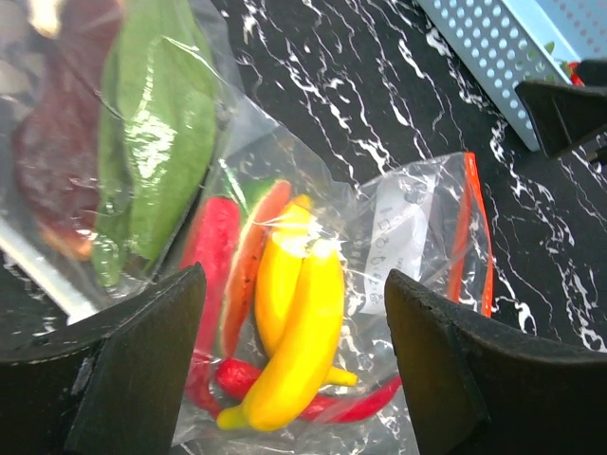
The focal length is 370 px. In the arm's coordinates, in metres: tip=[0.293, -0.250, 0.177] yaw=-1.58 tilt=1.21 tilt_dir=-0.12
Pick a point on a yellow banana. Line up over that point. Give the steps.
Yellow banana: pixel (287, 384)
Spot straight below the gripper: (242, 312)
Gap right in the image ~ 0.022 m
Gap up in the image ~ -0.047 m
Image right, in the arm's axes = (cos(yaw), sin(yaw)) = (cos(-1.58), sin(-1.58)) = (-0.009, -1.000)
Image up, in the arm's axes = (-sin(yaw), cos(yaw)) = (1.000, -0.009)
Move = gap right * image right + gap up * image up = 0.022 * (-0.009, -1.000) + (-0.047) * (1.000, -0.009) = (-0.047, -0.022) m
New position = tip + move = (0.293, -0.250) + (-0.047, -0.022) = (0.246, -0.272) m
Length of the move = sqrt((-0.047)**2 + (-0.022)**2) = 0.052 m
Already lined up (within 0.02 m)? 0.052 >= 0.02, so no
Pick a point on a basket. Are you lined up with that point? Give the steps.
Basket: pixel (510, 42)
Spot straight below the gripper: (242, 312)
Gap right in the image ~ 0.257 m
Gap up in the image ~ 0.282 m
Image right, in the arm's axes = (cos(yaw), sin(yaw)) = (cos(-1.58), sin(-1.58)) = (-0.009, -1.000)
Image up, in the arm's axes = (-sin(yaw), cos(yaw)) = (1.000, -0.009)
Move = gap right * image right + gap up * image up = 0.257 * (-0.009, -1.000) + 0.282 * (1.000, -0.009) = (0.280, -0.260) m
New position = tip + move = (0.293, -0.250) + (0.280, -0.260) = (0.573, -0.510) m
Length of the move = sqrt(0.280**2 + (-0.260)**2) = 0.382 m
Lined up (within 0.02 m)? 0.382 >= 0.02, so no
